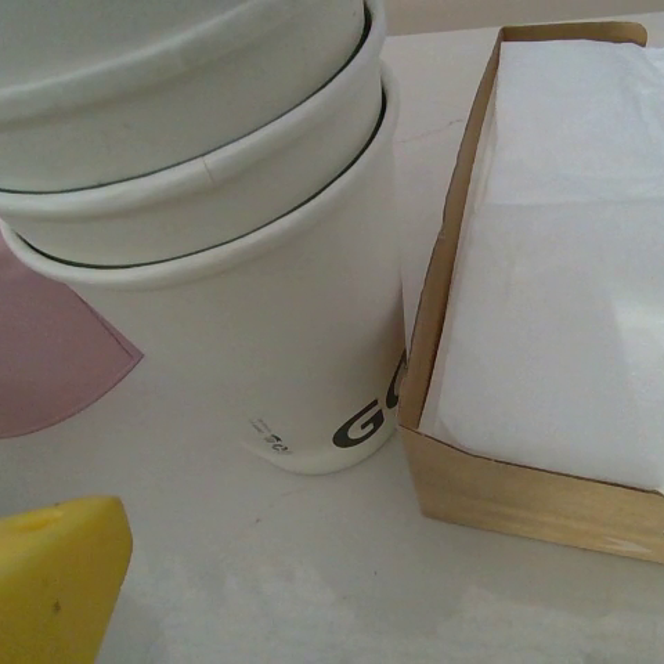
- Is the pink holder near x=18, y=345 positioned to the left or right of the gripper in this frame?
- left
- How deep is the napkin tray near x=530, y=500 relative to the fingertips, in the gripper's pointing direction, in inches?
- 1.1 inches
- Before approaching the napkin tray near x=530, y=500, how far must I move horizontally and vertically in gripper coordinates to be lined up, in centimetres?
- right by 3.2 centimetres / down by 2.1 centimetres
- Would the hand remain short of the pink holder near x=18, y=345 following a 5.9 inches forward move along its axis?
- no
